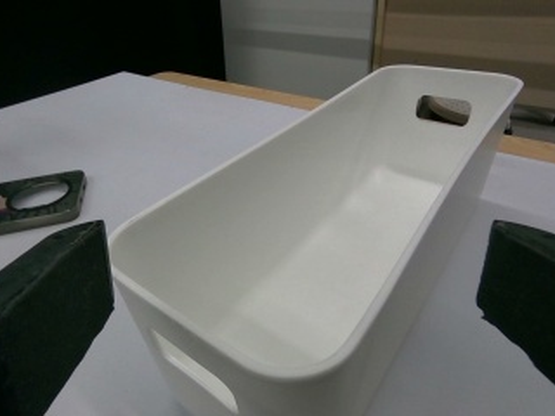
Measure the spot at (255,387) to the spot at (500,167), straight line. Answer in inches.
13.4 inches.
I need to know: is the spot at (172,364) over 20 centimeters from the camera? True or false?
False.
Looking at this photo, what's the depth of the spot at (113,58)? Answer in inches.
49.0 inches.
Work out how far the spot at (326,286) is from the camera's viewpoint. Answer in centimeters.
23.7 centimeters.
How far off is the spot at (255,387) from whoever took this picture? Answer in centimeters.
9.9 centimeters.
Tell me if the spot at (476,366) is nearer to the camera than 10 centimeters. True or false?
False.
